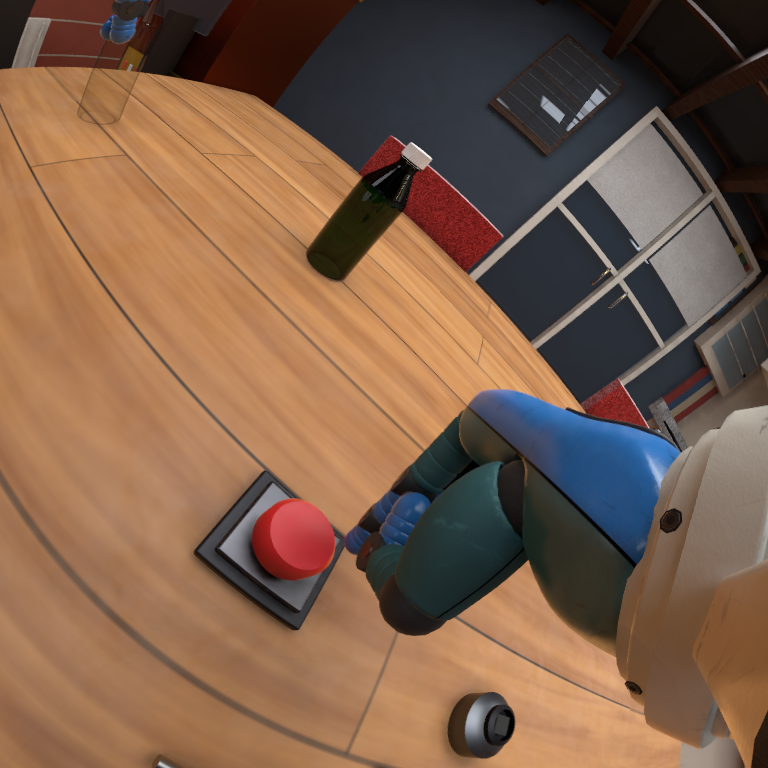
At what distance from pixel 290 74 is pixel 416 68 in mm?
2279

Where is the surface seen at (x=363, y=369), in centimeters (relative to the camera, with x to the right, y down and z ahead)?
(-2.0, -1.4, 34.3)

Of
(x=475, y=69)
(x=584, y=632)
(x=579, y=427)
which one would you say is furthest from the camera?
(x=475, y=69)

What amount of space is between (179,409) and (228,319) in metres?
0.097

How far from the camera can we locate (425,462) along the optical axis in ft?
0.461

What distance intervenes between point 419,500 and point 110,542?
150mm

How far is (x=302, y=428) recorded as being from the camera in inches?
9.91

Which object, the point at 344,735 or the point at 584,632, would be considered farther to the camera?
the point at 344,735

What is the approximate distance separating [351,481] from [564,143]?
10.382 feet

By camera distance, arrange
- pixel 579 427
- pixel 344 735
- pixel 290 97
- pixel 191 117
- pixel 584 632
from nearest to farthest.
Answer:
pixel 584 632
pixel 579 427
pixel 344 735
pixel 191 117
pixel 290 97

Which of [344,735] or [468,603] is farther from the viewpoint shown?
[344,735]

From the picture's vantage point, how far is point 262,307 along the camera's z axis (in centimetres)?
29.8

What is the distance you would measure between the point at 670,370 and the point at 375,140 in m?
3.510

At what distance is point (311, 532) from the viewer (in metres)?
0.166

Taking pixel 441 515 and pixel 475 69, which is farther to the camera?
pixel 475 69

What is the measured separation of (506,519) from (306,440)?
0.192m

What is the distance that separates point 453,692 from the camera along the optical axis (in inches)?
7.25

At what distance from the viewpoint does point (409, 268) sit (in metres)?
0.609

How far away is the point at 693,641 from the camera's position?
0.93 inches

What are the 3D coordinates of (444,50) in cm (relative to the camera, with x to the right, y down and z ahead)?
(51.7, -284.8, 205.0)

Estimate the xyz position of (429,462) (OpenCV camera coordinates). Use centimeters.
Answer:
(1.8, 3.1, 13.9)

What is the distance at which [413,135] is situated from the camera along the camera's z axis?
2.541 m

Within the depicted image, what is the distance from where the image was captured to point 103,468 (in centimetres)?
14.1
